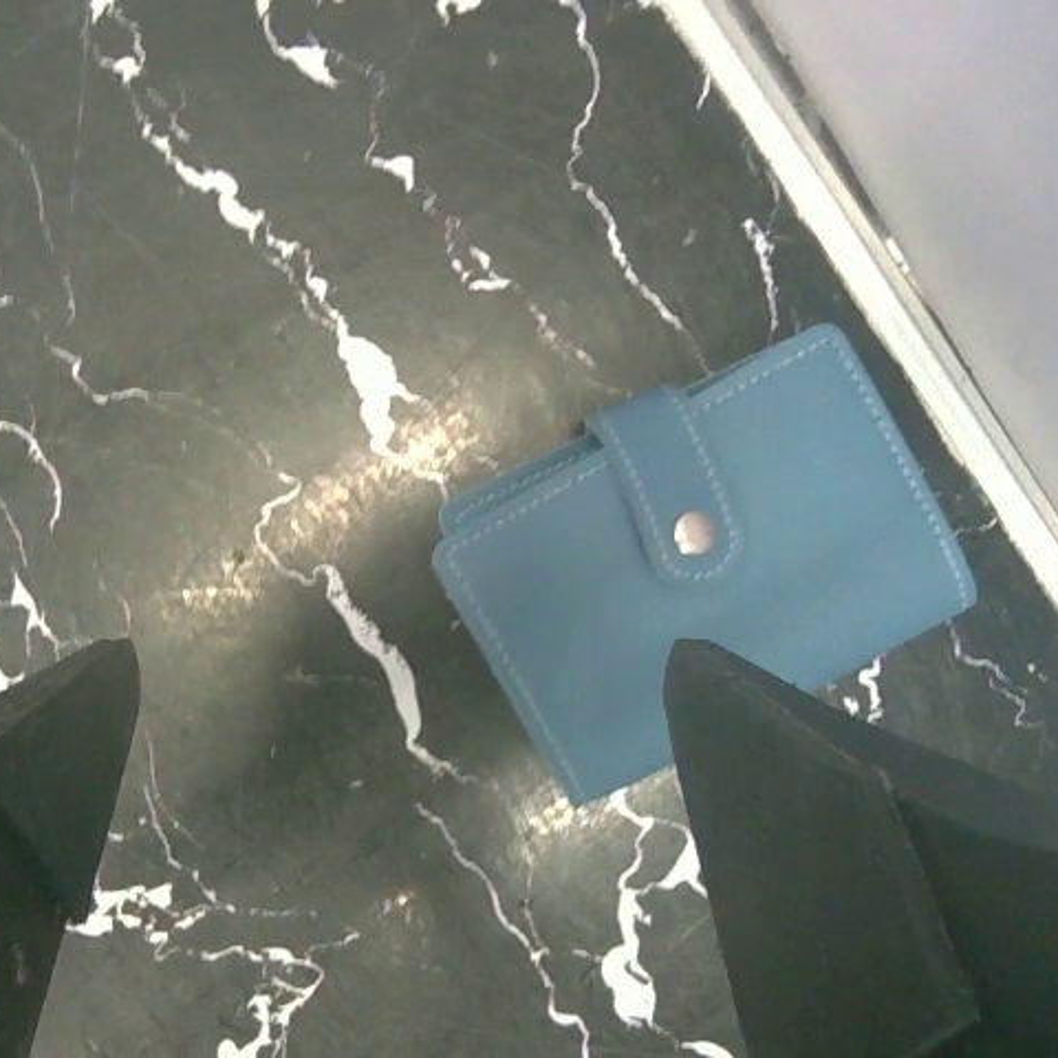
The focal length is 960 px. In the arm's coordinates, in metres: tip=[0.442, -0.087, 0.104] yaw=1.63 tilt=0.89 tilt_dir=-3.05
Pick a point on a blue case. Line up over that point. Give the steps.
Blue case: pixel (763, 457)
Going straight down, the gripper lands at: (413, 620)
Error right in the picture: about 0.078 m
Error up in the picture: about 0.037 m
Picture right, in the arm's axes = (cos(yaw), sin(yaw)) = (cos(1.63), sin(1.63)) = (-0.059, 0.998)
Picture up, in the arm's axes = (-sin(yaw), cos(yaw)) = (-0.998, -0.059)
Move = error right * picture right + error up * picture up = 0.078 * (-0.059, 0.998) + 0.037 * (-0.998, -0.059) = (-0.042, 0.076) m
Target = tip + move = (0.442, -0.087) + (-0.042, 0.076) = (0.400, -0.011) m
Distance to move = sqrt((-0.042)^2 + 0.076^2) = 0.087 m
Already lined up (within 0.02 m)? 0.087 >= 0.02, so no
